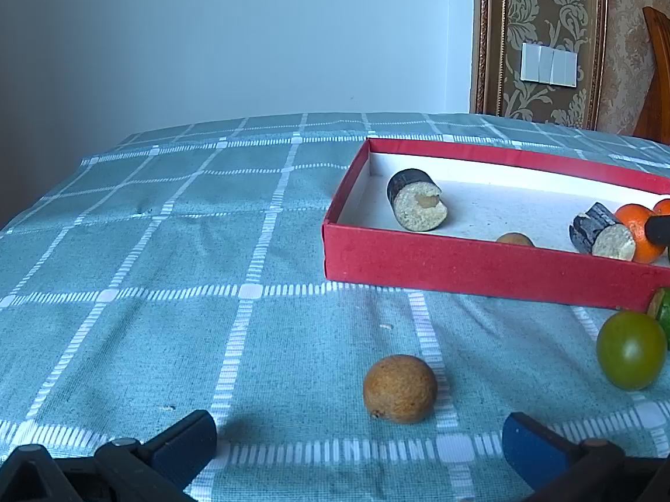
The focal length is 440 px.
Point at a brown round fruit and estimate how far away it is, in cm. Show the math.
Location: (401, 389)
Opposite edges: (363, 389), (437, 389)
Size in the image = 437 - 363 = 74 px
Actual size ≈ 2.7 cm
Distance from the camera = focal length × actual size / size in the image = 440 × 2.7 / 74 = 16.1 cm
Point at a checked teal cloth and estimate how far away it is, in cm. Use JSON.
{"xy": [139, 304], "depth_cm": 22.2}
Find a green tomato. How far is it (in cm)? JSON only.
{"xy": [631, 349], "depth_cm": 15.9}
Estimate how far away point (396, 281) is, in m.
0.231
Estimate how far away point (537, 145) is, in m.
0.494
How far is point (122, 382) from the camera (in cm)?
17.4
